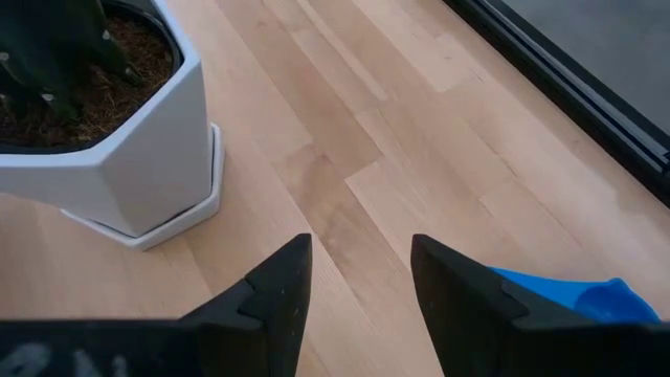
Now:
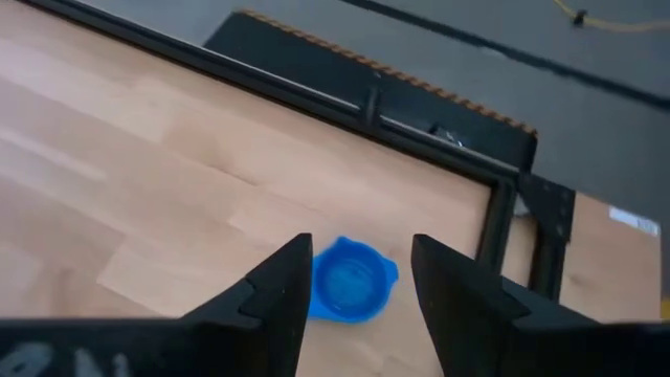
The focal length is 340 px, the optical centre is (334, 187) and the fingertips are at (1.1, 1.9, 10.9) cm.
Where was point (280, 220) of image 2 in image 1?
[530, 222]
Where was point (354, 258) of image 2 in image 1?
[627, 308]
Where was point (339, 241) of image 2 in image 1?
[616, 284]
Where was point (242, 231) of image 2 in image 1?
[490, 214]
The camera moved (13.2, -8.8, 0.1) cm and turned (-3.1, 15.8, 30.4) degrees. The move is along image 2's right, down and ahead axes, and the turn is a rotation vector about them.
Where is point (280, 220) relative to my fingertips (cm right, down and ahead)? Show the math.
In image 1: (530, 222)
Lens distortion: small
Corrected for the turn = (530, 222) rotated by (3.1, -15.8, -30.4) degrees = (411, 131)
Disparity in x = 411 - 280 = 131 px
Pixels from centre = 411 - 334 = 77 px
Depth = (focal length * move right - pixels from centre * move ahead) / disparity = (340 * 13.2 - 77 * 0.1) / 131 = (4488 - 7.7) / 131 = 4480.3 / 131 = 34.2 cm
Right of the camera = (x - centre x) * depth / focal length = (280 - 334) * 34.2 / 340 = -5.4 cm
Down from the camera = (y - centre y) * depth / focal length = (220 - 187) * 34.2 / 340 = 3.3 cm
Offset = (right, down, depth) - fingertips = (-5.4, 3.3, 34.2) - (1.1, 1.9, 10.9) = (-6.5, 1.4, 23.3) cm
Between the fingers? no
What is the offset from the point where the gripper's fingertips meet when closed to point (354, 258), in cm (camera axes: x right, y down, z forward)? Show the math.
In image 1: (627, 308)
Lens distortion: small
Corrected for the turn = (627, 308) rotated by (3.1, -15.8, -30.4) degrees = (506, 156)
Disparity in x = 506 - 354 = 152 px
Pixels from centre = 506 - 334 = 172 px
Depth = (focal length * move right - pixels from centre * move ahead) / disparity = (340 * 13.2 - 172 * 0.1) / 152 = (4488 - 17.2) / 152 = 4470.8 / 152 = 29.4 cm
Right of the camera = (x - centre x) * depth / focal length = (354 - 334) * 29.4 / 340 = 1.7 cm
Down from the camera = (y - centre y) * depth / focal length = (258 - 187) * 29.4 / 340 = 6.1 cm
Offset = (right, down, depth) - fingertips = (1.7, 6.1, 29.4) - (1.1, 1.9, 10.9) = (0.6, 4.2, 18.5) cm
Between the fingers? no
